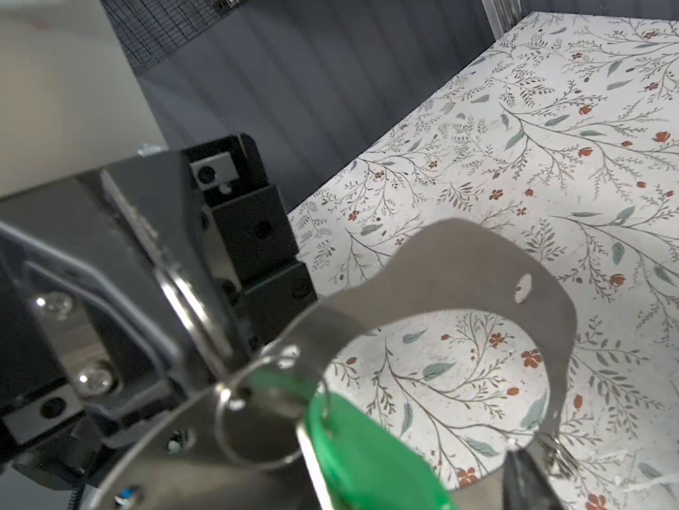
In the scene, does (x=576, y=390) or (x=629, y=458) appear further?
(x=576, y=390)

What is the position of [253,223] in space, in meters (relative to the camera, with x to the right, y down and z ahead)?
(-0.029, -0.011, 0.166)

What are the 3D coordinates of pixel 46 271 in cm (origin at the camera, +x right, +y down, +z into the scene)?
(-6.2, 0.3, 11.3)

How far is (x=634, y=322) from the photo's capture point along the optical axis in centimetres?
29.7

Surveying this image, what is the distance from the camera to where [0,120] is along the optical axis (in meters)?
0.14

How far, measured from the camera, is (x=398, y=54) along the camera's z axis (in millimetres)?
740

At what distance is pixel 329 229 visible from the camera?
0.62m

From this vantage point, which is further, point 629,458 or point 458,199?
point 458,199

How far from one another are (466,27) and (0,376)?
2.688 ft

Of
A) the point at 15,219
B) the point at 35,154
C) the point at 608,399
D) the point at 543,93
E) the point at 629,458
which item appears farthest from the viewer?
the point at 543,93

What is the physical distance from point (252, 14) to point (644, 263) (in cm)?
59.7

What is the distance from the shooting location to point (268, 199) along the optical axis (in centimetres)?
16.7

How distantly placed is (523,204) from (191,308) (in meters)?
0.42

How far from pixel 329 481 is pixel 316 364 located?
0.02 metres

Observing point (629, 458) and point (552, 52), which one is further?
point (552, 52)

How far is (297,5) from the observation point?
662 mm

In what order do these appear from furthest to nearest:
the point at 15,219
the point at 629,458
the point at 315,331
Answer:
the point at 629,458 > the point at 15,219 > the point at 315,331

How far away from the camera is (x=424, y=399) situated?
372mm

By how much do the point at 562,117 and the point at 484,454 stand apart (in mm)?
376

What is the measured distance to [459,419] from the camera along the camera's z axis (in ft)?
1.12

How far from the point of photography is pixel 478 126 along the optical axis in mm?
571

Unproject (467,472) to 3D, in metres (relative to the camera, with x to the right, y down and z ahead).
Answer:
(0.094, 0.146, 0.314)

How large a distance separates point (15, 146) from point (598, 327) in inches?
13.55
